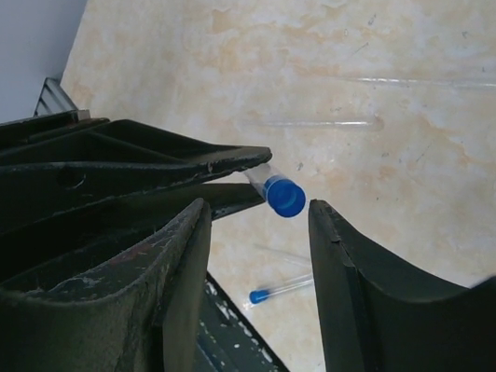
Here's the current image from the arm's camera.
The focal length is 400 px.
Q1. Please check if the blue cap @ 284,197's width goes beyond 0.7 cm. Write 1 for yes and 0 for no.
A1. 1

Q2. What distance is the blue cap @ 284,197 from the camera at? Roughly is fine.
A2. ~6 in

